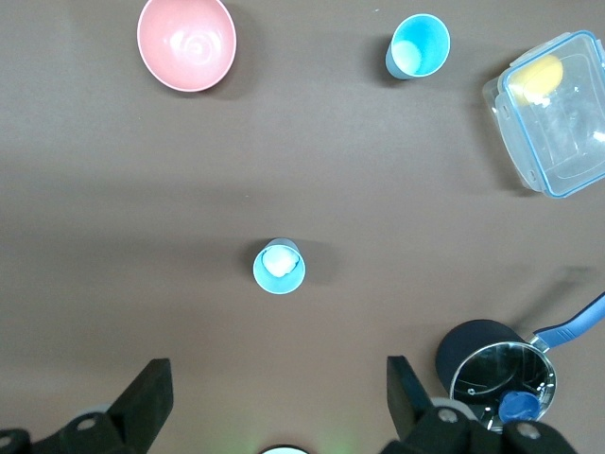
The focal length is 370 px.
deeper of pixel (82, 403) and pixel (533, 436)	Pixel (82, 403)
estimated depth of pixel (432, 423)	101 mm
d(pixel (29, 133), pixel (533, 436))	711 mm
